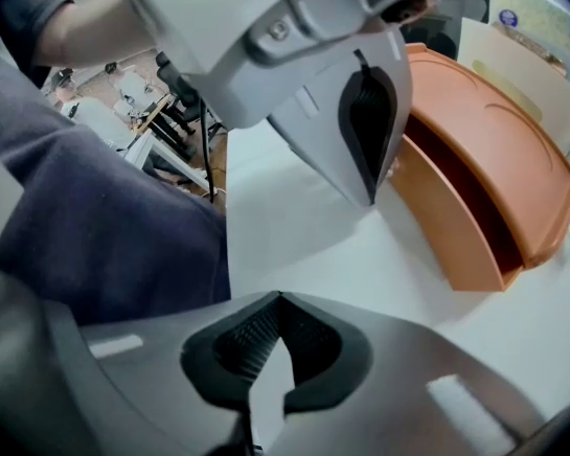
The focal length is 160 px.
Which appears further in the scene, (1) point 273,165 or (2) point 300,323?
(1) point 273,165

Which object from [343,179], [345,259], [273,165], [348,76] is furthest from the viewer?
[273,165]

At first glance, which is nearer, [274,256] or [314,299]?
[314,299]

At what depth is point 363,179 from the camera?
0.337ft

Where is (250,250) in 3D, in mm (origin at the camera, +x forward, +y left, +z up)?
(179, 39, -26)

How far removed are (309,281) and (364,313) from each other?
8.4cm

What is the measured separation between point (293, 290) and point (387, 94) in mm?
169

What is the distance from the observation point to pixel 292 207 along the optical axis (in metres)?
0.177

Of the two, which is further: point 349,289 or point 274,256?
point 274,256

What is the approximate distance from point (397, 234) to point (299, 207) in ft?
0.335

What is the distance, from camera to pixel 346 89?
6.1cm

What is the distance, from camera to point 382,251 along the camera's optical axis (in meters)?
0.126

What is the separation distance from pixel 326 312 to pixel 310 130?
3.36 inches

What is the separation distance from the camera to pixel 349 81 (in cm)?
5.8

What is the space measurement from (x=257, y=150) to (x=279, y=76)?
0.212 meters

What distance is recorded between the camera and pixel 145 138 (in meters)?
0.760

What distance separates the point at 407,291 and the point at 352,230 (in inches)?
2.80

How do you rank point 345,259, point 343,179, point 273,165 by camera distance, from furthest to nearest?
point 273,165 > point 345,259 > point 343,179

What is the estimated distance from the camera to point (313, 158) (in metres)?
0.081

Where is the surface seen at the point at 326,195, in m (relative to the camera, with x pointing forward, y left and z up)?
(0.165, -0.045, 0.035)

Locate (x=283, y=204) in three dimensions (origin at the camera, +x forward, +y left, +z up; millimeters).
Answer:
(183, 1, 27)

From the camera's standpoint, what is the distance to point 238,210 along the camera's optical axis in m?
0.209

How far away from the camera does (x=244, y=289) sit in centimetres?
16.2
